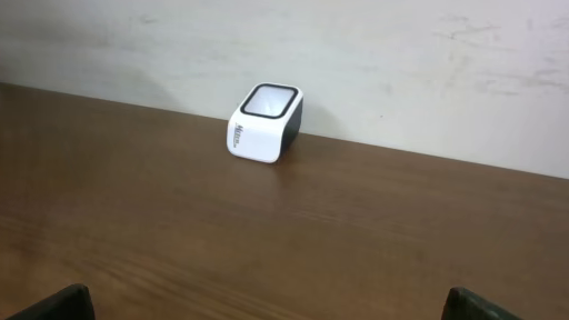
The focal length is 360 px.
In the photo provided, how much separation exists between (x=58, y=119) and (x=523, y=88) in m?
0.792

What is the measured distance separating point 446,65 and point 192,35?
435mm

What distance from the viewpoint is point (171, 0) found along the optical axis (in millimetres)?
652

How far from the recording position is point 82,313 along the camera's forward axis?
8.7cm

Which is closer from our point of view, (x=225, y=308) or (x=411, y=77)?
(x=225, y=308)

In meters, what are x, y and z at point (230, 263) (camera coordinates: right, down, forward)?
(-0.054, 0.104, 0.354)

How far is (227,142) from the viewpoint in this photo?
0.564 m

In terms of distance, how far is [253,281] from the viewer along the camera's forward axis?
0.334 meters

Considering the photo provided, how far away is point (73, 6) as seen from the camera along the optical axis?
72.8 cm

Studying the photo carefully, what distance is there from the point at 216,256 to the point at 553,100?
20.01 inches

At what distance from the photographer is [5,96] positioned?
795 millimetres

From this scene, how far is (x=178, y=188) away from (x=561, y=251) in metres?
0.456

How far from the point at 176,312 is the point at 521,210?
1.436 feet

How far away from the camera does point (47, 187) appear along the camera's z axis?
18.23 inches

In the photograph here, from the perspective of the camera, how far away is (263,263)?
357 mm

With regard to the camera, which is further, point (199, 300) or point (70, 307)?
point (199, 300)

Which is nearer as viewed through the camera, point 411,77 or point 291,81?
point 411,77

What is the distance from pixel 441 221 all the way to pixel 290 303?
0.230 m

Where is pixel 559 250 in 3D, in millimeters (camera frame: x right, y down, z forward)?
(301, 100, 404)

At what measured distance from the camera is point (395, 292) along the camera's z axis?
13.10 inches

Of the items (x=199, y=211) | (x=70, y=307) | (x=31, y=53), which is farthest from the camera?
(x=31, y=53)

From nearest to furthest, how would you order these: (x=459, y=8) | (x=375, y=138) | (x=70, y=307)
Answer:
1. (x=70, y=307)
2. (x=459, y=8)
3. (x=375, y=138)

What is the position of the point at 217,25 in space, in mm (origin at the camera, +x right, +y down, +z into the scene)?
(-120, -239, 642)
